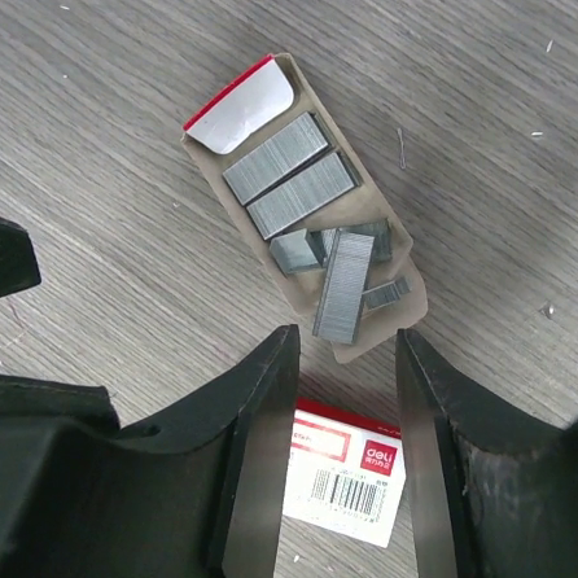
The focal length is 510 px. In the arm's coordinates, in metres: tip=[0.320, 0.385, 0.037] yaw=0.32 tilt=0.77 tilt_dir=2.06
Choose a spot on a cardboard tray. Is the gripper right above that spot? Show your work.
Cardboard tray: at (364, 204)
Where the gripper would land: (349, 334)
Error right in the image ≈ 0.002 m
Error up in the image ≈ 0.039 m
Image right, in the arm's axes = (cos(yaw), sin(yaw)) = (cos(0.32), sin(0.32)) = (0.949, 0.315)
Image up, in the arm's axes = (-sin(yaw), cos(yaw)) = (-0.315, 0.949)
Move = error right · image right + error up · image up = 0.002 · (0.949, 0.315) + 0.039 · (-0.315, 0.949) = (-0.010, 0.038) m
Target = tip + move = (0.320, 0.385) + (-0.010, 0.038) = (0.310, 0.423) m
Length of the move = √((-0.010)² + 0.038²) = 0.039 m
Lined up (within 0.02 m)? 0.039 ≥ 0.02, so no
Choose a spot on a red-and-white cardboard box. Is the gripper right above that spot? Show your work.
Red-and-white cardboard box: at (347, 472)
Where the gripper would land: (349, 334)
Error right in the image ≈ -0.001 m
Error up in the image ≈ -0.046 m
Image right, in the arm's axes = (cos(yaw), sin(yaw)) = (cos(0.32), sin(0.32)) = (0.949, 0.315)
Image up, in the arm's axes = (-sin(yaw), cos(yaw)) = (-0.315, 0.949)
Move = error right · image right + error up · image up = -0.001 · (0.949, 0.315) + (-0.046) · (-0.315, 0.949) = (0.014, -0.044) m
Target = tip + move = (0.320, 0.385) + (0.014, -0.044) = (0.334, 0.341) m
Length of the move = √(0.014² + (-0.044)²) = 0.046 m
Lined up (within 0.02 m)? 0.046 ≥ 0.02, so no
